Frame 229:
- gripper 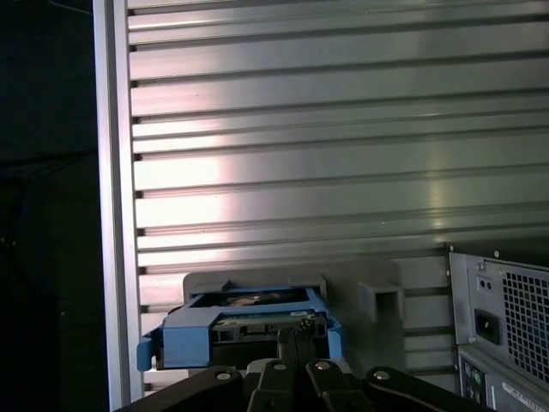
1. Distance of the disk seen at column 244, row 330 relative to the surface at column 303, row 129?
around 22.6 cm
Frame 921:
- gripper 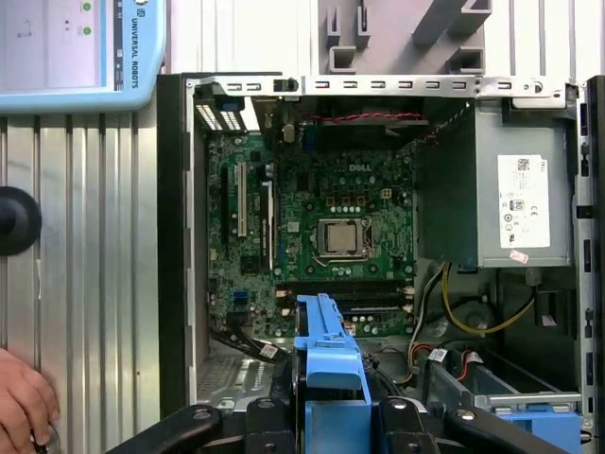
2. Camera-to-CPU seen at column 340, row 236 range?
around 44.2 cm
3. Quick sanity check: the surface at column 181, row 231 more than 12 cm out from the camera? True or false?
true
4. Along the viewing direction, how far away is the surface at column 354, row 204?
around 44.8 cm
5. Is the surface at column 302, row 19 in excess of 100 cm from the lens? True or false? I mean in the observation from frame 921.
false
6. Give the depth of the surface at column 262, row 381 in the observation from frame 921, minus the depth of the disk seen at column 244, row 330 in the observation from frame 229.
16.5 cm
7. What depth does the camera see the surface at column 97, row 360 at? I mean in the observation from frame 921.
around 45.5 cm
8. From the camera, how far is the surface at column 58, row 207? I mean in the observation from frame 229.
around 116.4 cm
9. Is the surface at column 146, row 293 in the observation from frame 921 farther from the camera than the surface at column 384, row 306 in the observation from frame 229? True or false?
true
